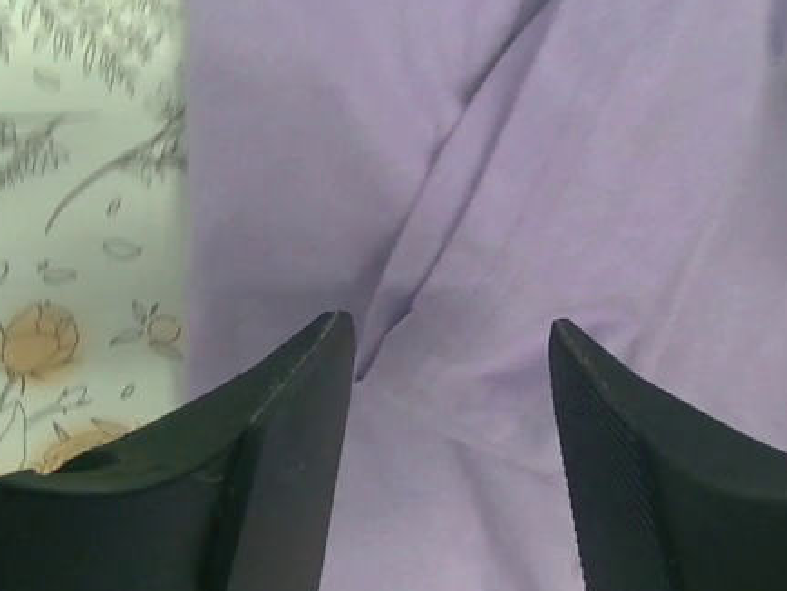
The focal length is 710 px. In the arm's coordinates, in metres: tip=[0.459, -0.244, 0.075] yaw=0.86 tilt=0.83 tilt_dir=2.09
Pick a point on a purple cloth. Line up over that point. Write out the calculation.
Purple cloth: pixel (532, 60)
Where the gripper would land: (390, 298)
Error right in the picture: about 0.037 m
Error up in the picture: about 0.064 m
Picture right, in the arm's axes = (cos(yaw), sin(yaw)) = (cos(0.86), sin(0.86)) = (0.652, 0.758)
Picture up, in the arm's axes = (-sin(yaw), cos(yaw)) = (-0.758, 0.652)
Move = error right * picture right + error up * picture up = 0.037 * (0.652, 0.758) + 0.064 * (-0.758, 0.652) = (-0.024, 0.070) m
New position = tip + move = (0.459, -0.244) + (-0.024, 0.070) = (0.435, -0.174) m
Distance to move = sqrt((-0.024)^2 + 0.070^2) = 0.074 m
Lined up before moving (within 0.02 m)? 0.074 >= 0.02, so no
